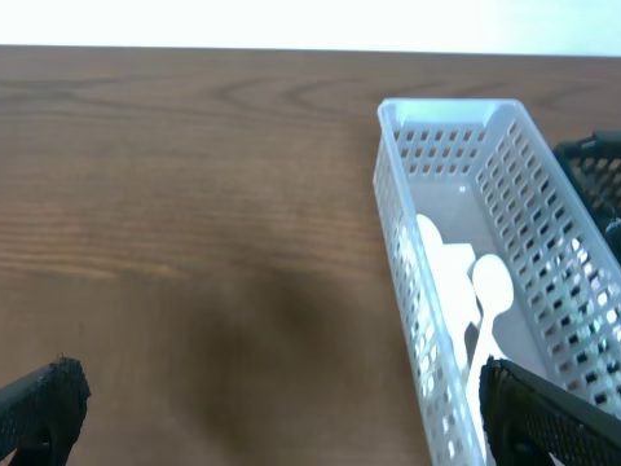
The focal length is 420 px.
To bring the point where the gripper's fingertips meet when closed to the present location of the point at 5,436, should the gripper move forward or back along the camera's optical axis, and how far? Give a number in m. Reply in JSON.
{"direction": "back", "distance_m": 0.029}

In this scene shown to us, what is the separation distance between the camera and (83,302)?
329mm

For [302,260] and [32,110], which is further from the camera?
[32,110]

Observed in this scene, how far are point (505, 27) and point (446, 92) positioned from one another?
12.6 cm

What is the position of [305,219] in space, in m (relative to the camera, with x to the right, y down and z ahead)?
(-0.005, -0.013, 0.400)

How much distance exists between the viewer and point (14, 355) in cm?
29.8

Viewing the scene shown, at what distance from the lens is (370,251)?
38.6 cm

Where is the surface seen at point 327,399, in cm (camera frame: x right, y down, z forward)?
(1.2, 12.1, 30.6)

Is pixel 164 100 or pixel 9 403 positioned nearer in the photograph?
pixel 9 403

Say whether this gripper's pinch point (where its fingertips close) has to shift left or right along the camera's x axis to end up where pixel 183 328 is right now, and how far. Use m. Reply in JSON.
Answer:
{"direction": "left", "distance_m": 0.093}

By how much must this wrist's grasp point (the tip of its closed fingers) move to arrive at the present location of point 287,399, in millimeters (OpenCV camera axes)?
(-8, 86, 208)

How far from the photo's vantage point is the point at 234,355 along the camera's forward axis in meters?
0.32

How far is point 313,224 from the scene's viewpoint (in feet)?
1.31

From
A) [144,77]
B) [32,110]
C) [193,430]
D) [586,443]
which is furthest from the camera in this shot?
[144,77]

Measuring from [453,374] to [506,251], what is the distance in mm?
188

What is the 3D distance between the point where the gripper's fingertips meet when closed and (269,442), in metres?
0.22

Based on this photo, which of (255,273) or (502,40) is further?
(502,40)

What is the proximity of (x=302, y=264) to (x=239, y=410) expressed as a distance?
0.432ft

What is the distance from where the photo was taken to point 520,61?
0.59m

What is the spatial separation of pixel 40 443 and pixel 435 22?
1.990ft

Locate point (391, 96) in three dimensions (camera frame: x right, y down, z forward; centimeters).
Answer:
(9.8, -16.8, 52.6)

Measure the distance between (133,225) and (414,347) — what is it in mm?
264

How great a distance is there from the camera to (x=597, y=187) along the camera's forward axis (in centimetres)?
39.5

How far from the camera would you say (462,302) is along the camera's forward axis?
354 mm

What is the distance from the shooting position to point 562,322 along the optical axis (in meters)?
0.32

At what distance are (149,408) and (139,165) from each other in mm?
245

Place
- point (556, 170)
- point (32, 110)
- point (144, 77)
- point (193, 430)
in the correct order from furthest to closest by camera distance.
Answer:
point (144, 77) → point (32, 110) → point (556, 170) → point (193, 430)
